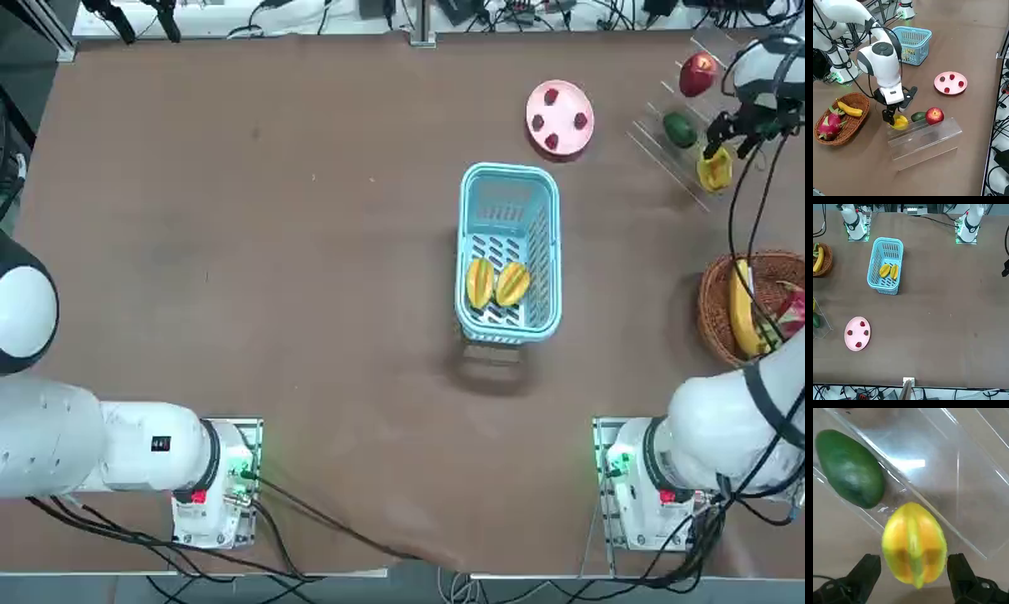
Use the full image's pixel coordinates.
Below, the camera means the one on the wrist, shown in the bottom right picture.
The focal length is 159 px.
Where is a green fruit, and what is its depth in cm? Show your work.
Position in the image: (851, 469)
Edge pixels: (816, 435), (881, 499)
Size in the image = √((881 − 816)² + (499 − 435)²) = 91 px
Real size ≈ 9.5 cm
Depth = focal length × real size / size in the image = 159 × 9.5 / 91 = 16.6 cm
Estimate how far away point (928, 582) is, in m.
0.186
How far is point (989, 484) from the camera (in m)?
0.250
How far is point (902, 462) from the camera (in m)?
0.236
